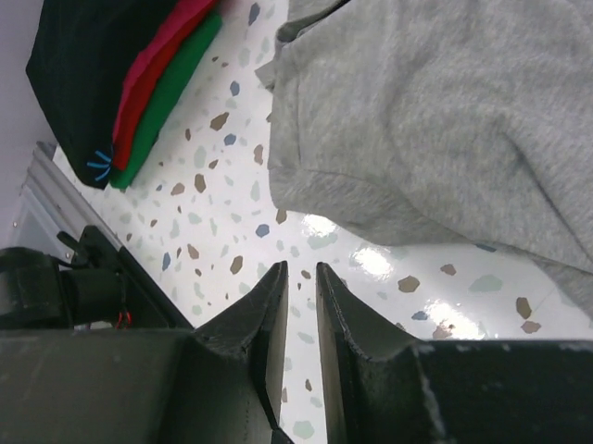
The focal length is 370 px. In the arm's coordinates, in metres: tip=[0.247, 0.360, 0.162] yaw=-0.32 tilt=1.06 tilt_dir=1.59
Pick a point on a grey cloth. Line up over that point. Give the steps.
Grey cloth: at (433, 119)
Where the gripper would land: (402, 266)
Gap right in the image ~ 0.034 m
Gap up in the image ~ 0.091 m
Image right, in the arm's axes = (cos(yaw), sin(yaw)) = (cos(-0.32), sin(-0.32)) = (0.949, -0.315)
Image up, in the arm's axes = (-sin(yaw), cos(yaw)) = (0.315, 0.949)
Move = gap right * image right + gap up * image up = 0.034 * (0.949, -0.315) + 0.091 * (0.315, 0.949) = (0.061, 0.076) m
Goal = tip + move = (0.247, 0.360) + (0.061, 0.076) = (0.308, 0.436) m
Length of the move = sqrt(0.061**2 + 0.076**2) = 0.097 m
Lined up before moving (within 0.02 m)? 0.097 >= 0.02, so no
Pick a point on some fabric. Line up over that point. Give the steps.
Fabric: at (180, 69)
Where the gripper would land: (402, 266)
Gap right in the image ~ -0.219 m
Gap up in the image ~ 0.202 m
Image right, in the arm's axes = (cos(yaw), sin(yaw)) = (cos(-0.32), sin(-0.32)) = (0.949, -0.315)
Image up, in the arm's axes = (-sin(yaw), cos(yaw)) = (0.315, 0.949)
Move = gap right * image right + gap up * image up = -0.219 * (0.949, -0.315) + 0.202 * (0.315, 0.949) = (-0.144, 0.261) m
Goal = tip + move = (0.247, 0.360) + (-0.144, 0.261) = (0.103, 0.621) m
Length of the move = sqrt((-0.144)**2 + 0.261**2) = 0.298 m
Lined up before moving (within 0.02 m)? 0.298 >= 0.02, so no
